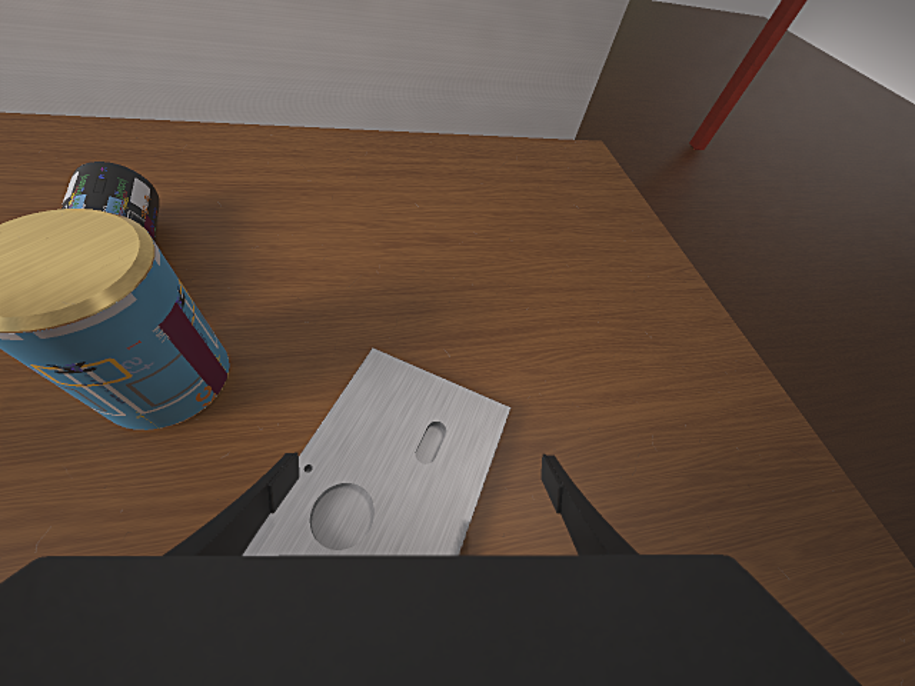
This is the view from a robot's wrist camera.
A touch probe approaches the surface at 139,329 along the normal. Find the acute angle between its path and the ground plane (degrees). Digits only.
0
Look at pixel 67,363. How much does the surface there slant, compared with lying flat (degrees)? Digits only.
90
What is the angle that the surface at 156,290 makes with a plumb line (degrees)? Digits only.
0
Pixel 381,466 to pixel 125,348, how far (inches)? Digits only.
5.6
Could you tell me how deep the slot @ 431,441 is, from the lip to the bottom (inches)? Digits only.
0.3
